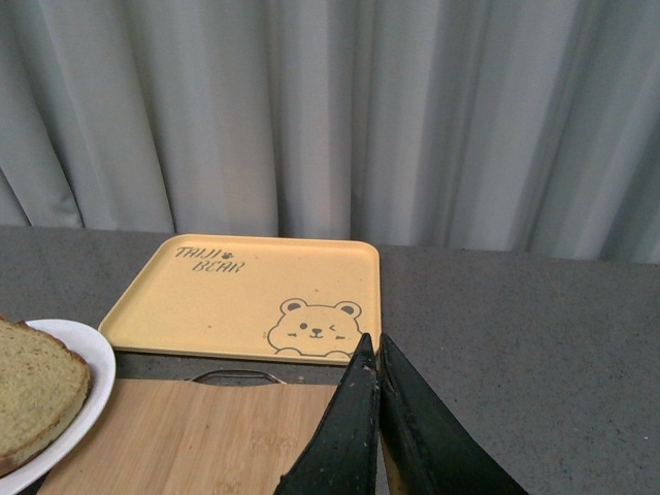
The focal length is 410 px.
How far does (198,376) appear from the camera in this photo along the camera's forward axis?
1.319ft

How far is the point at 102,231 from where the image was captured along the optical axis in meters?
0.66

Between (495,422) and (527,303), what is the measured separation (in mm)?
193

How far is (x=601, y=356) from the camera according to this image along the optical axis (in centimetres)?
43.4

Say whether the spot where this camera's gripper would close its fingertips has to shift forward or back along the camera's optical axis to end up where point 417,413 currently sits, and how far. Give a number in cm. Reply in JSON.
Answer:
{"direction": "back", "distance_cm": 2.8}

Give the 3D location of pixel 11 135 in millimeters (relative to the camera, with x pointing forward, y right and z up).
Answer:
(555, -435, 160)

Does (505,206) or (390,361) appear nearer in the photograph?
(390,361)

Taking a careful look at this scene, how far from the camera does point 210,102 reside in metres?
0.51

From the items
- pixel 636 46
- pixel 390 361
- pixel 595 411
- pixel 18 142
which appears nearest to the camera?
pixel 390 361

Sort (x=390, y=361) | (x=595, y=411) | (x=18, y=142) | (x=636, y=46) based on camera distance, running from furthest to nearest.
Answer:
(x=18, y=142) → (x=636, y=46) → (x=595, y=411) → (x=390, y=361)

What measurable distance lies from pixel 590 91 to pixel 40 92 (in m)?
0.72

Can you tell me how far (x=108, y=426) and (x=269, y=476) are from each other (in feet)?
0.49

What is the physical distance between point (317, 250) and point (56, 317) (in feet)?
1.12

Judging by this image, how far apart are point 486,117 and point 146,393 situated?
51.1 cm

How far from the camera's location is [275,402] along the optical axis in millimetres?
358

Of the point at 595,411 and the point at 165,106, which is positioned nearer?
the point at 595,411

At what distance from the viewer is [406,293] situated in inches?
20.67

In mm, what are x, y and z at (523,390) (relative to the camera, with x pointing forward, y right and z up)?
(395, 187, -133)

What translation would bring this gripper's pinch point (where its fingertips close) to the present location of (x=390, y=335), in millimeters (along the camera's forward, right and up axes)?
(359, 59, -70)

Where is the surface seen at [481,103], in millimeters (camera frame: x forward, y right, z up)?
(535, 197, 195)

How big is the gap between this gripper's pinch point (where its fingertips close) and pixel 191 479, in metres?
0.28

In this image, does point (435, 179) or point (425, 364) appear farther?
point (435, 179)

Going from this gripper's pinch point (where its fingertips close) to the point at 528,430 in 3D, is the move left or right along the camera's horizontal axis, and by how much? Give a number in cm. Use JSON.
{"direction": "right", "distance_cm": 16.7}

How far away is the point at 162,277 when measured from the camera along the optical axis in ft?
1.80

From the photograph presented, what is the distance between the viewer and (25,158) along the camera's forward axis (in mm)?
576

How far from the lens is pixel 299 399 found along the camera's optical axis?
0.36m

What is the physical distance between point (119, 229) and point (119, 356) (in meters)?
0.28
